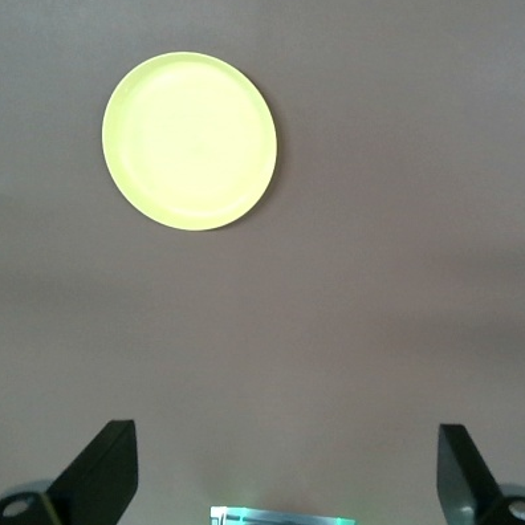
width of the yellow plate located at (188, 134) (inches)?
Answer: 7.3 in.
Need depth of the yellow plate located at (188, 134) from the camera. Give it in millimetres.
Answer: 553 mm.
